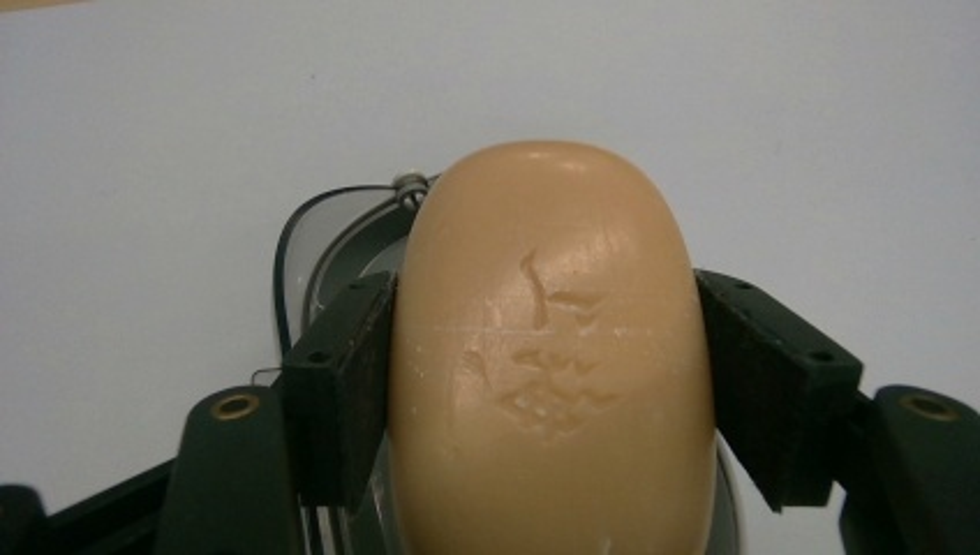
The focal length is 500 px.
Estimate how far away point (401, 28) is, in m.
0.25
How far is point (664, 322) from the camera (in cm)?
8.2
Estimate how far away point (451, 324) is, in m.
0.08
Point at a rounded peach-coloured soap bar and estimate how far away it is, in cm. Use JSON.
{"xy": [553, 417], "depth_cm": 7.5}
